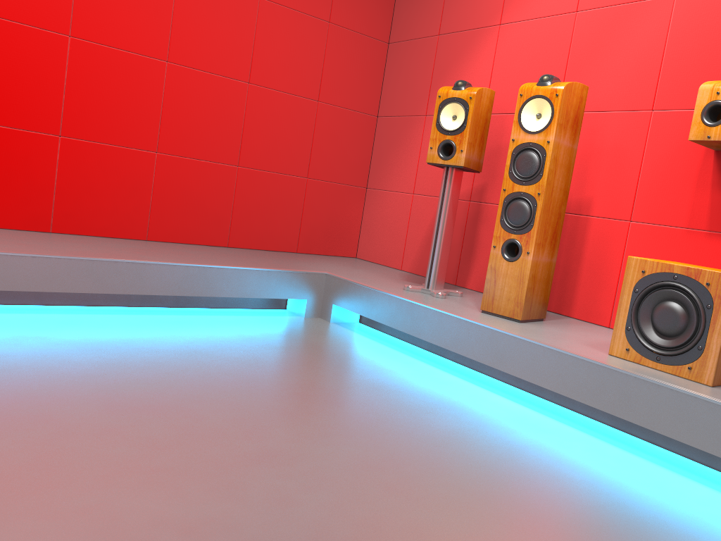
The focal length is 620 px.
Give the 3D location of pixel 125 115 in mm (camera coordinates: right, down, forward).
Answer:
(-1266, -837, 3367)

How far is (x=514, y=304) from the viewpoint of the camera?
267 centimetres

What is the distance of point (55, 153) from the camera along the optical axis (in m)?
3.20

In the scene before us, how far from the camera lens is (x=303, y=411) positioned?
6.25 ft

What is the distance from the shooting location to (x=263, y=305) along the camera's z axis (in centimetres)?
340

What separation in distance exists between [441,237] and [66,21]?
7.08 feet

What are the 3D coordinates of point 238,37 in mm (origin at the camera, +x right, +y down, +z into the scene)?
(-716, -1365, 3662)

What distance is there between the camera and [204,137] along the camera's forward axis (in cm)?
365

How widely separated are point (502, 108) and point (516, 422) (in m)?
1.98

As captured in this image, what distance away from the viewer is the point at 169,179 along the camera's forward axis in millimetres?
3570

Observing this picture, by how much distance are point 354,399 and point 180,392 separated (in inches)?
22.2

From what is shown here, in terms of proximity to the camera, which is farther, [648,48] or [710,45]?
[648,48]

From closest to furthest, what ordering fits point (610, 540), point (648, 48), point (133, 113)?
1. point (610, 540)
2. point (648, 48)
3. point (133, 113)

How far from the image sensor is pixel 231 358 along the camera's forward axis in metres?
2.36

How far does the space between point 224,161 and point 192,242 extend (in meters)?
0.52

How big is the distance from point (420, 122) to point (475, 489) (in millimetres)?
2875

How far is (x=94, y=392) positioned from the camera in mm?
1804

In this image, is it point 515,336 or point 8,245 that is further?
point 8,245

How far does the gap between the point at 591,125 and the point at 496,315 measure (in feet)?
3.56

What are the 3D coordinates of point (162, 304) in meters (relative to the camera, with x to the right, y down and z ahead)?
(-0.97, 0.17, 3.06)

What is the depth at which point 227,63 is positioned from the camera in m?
3.65

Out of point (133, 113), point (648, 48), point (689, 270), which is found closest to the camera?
point (689, 270)
